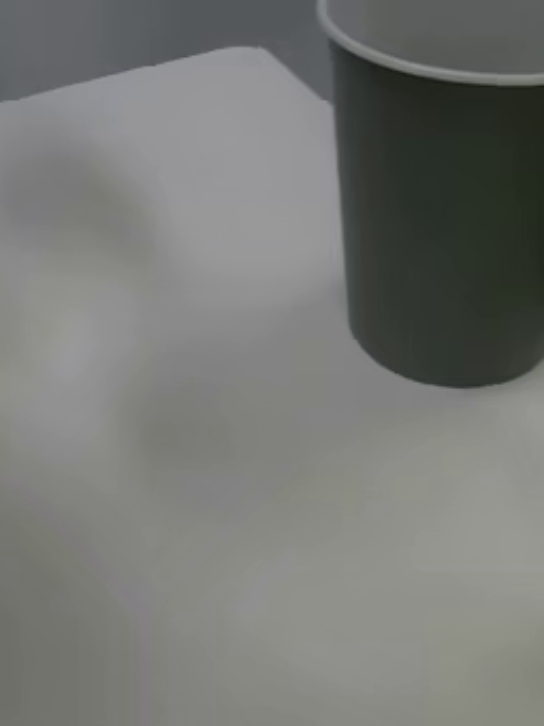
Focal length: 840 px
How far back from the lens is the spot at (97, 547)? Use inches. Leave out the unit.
20.1
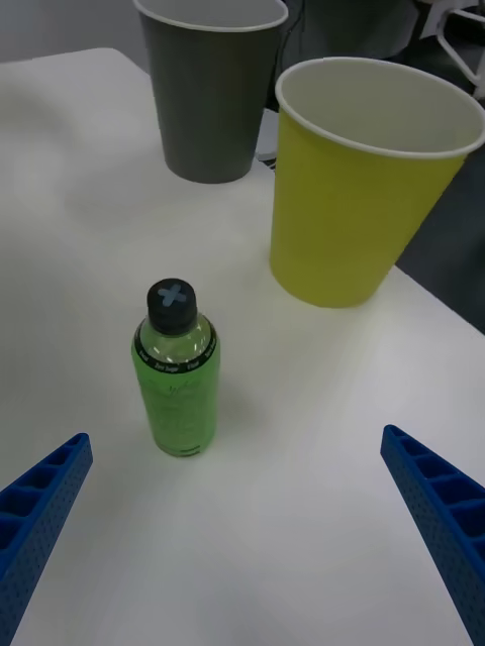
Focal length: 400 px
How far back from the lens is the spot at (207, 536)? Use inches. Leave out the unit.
13.7
